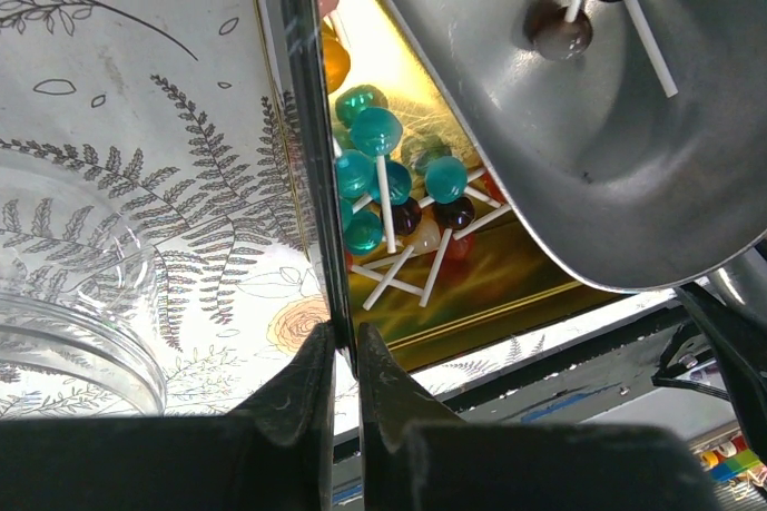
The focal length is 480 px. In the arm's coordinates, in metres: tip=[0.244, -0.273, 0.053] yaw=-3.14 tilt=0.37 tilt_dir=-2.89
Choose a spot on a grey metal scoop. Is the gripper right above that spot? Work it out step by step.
Grey metal scoop: pixel (652, 180)
Spot straight below the gripper: (308, 247)
Error right in the picture ≈ 0.104 m
Error up in the picture ≈ 0.033 m
Picture right, in the arm's axes = (cos(yaw), sin(yaw)) = (cos(-3.14), sin(-3.14)) = (-1.000, -0.002)
Picture up, in the arm's axes = (-sin(yaw), cos(yaw)) = (0.002, -1.000)
Move = error right × picture right + error up × picture up = 0.104 × (-1.000, -0.002) + 0.033 × (0.002, -1.000) = (-0.104, -0.033) m
Goal = tip + move = (0.244, -0.273) + (-0.104, -0.033) = (0.140, -0.306) m
Distance to move = √((-0.104)² + (-0.033)²) = 0.109 m
Lined up (within 0.02 m)? 0.109 ≥ 0.02, so no
